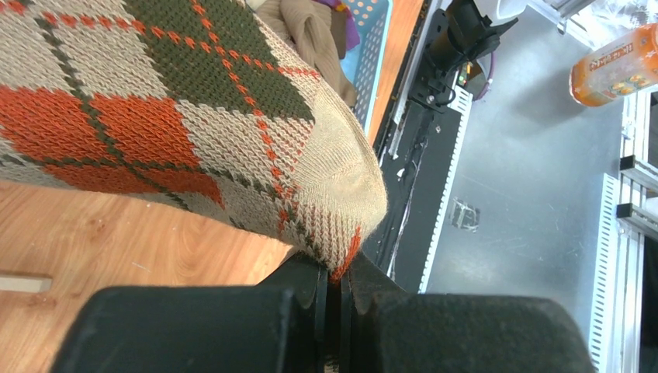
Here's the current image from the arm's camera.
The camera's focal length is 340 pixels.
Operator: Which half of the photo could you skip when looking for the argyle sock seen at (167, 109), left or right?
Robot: Right
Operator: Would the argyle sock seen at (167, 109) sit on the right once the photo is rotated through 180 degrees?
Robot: Yes
